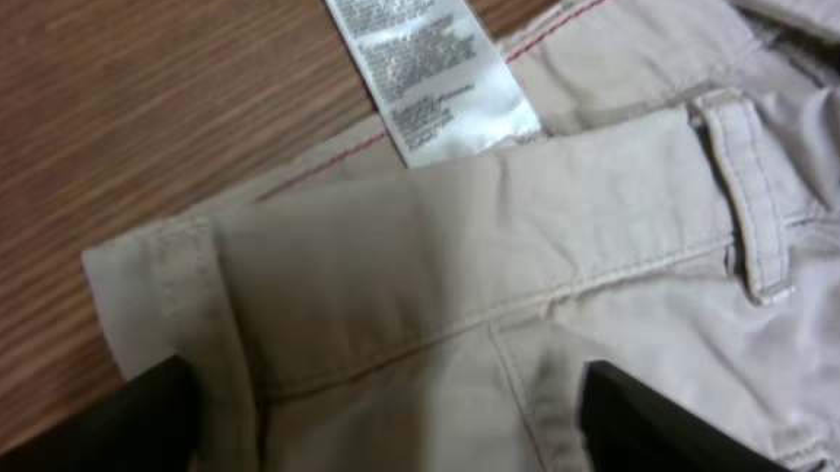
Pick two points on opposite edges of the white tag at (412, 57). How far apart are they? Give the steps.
Actual span ≈ 3.8 cm
Endpoints: (365, 80), (481, 24)
Apparent span = √((481 - 365)² + (80 - 24)²) = 129 px
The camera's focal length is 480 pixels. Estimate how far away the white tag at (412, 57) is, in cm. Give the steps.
Distance = focal length · actual span / apparent span = 480 · 3.8 / 129 = 14.1 cm
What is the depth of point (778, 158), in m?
0.128
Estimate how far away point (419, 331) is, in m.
0.111
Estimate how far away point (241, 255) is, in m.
0.113
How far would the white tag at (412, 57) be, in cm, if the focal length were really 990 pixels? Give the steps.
Distance = focal length · actual span / apparent span = 990 · 3.8 / 129 = 29.2 cm
